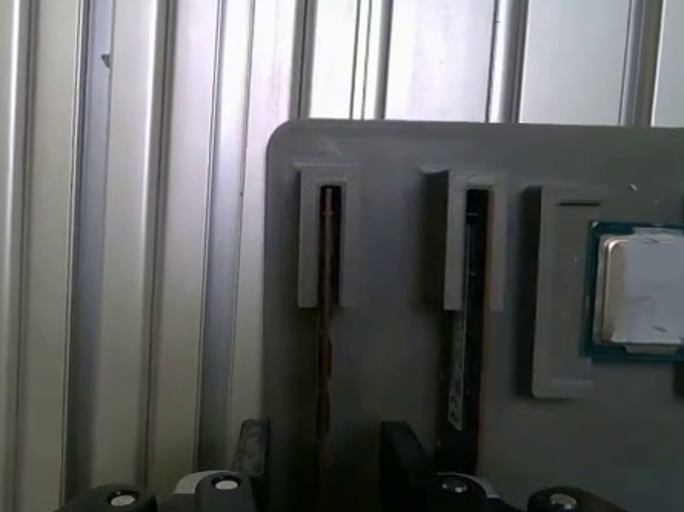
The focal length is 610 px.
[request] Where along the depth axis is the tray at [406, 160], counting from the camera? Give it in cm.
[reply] 17.2 cm
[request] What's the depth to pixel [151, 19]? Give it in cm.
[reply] 17.0 cm
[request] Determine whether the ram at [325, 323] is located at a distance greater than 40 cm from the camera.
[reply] nope
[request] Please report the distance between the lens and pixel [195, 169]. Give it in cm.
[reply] 17.4 cm
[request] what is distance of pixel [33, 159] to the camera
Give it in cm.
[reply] 16.9 cm
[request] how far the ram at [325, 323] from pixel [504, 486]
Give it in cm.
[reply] 7.1 cm
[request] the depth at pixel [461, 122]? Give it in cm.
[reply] 17.6 cm
